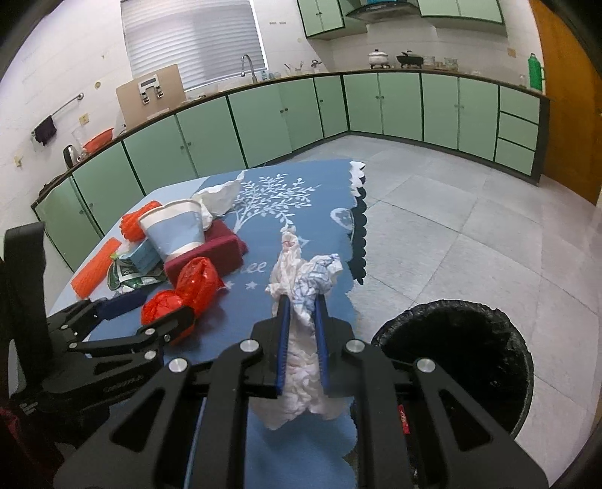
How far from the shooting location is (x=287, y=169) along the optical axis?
17.36 inches

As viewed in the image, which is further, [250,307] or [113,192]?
[113,192]

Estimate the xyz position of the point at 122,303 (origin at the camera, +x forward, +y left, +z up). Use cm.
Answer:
(16.5, 17.1, -5.5)

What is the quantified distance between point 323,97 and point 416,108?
92.2 cm

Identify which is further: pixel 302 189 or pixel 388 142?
pixel 388 142

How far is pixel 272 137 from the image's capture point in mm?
1847

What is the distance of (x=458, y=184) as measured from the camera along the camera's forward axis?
4.012ft

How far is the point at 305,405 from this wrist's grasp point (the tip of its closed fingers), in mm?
56

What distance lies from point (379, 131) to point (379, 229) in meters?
1.612

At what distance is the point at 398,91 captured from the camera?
1645 millimetres

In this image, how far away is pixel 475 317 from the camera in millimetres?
332

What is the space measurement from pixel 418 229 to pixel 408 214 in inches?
5.00

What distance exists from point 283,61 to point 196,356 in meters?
2.843

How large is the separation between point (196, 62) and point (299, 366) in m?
2.489

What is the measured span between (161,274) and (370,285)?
0.703 m

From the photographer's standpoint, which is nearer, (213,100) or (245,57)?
(213,100)

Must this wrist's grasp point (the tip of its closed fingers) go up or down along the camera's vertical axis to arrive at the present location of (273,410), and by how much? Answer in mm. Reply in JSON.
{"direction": "down", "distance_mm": 38}

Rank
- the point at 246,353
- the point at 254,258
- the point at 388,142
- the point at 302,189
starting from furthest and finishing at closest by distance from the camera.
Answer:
1. the point at 388,142
2. the point at 302,189
3. the point at 254,258
4. the point at 246,353

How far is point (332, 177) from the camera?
370 mm

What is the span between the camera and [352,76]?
6.191 feet

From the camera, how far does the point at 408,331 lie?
370 mm

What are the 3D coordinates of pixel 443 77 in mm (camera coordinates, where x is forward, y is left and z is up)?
(1235, -1152, 1378)

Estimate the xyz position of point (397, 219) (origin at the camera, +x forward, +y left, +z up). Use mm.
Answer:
(1061, -466, 131)

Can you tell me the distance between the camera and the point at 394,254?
893 millimetres

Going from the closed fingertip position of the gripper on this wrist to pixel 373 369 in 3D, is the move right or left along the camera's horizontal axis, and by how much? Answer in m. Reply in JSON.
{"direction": "right", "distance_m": 0.021}

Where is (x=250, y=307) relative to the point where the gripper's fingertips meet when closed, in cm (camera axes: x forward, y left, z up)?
(6.8, 4.8, -1.9)

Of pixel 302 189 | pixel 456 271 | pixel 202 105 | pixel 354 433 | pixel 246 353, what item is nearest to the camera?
pixel 246 353
